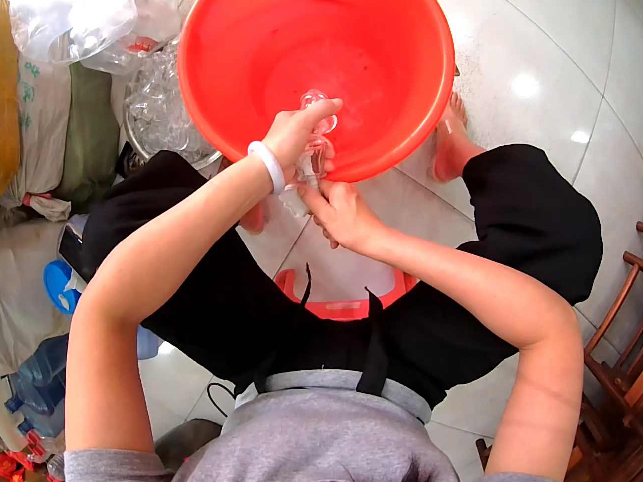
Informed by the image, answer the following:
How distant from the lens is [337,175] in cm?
36.1

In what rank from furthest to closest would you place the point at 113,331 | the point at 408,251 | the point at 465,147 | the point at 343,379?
1. the point at 465,147
2. the point at 343,379
3. the point at 408,251
4. the point at 113,331

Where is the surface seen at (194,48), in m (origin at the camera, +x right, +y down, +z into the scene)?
(-0.169, -0.265, 0.332)

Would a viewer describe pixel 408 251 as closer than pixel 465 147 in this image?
Yes

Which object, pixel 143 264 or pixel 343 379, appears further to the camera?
pixel 343 379

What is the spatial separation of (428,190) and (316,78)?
0.357 m

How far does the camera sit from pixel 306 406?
0.272 metres

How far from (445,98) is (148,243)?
36.8cm

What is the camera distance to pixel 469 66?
56.9 centimetres

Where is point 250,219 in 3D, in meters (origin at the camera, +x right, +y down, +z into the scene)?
(-0.152, -0.046, 0.645)

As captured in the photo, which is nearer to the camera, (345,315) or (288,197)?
(288,197)

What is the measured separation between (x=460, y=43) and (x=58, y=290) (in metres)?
1.012

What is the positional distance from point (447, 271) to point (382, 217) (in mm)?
452

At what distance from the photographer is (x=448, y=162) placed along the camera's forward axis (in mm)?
563

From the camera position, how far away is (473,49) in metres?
0.558

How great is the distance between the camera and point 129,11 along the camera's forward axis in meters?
0.377

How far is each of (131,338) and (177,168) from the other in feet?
1.144

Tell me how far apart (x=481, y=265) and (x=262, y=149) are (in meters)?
0.242

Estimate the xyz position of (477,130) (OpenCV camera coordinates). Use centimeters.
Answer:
(37.9, -25.1, 62.3)

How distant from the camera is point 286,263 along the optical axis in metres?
0.761

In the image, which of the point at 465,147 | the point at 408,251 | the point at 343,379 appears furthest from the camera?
the point at 465,147

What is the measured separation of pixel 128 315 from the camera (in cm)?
22.2

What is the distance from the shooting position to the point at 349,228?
311mm
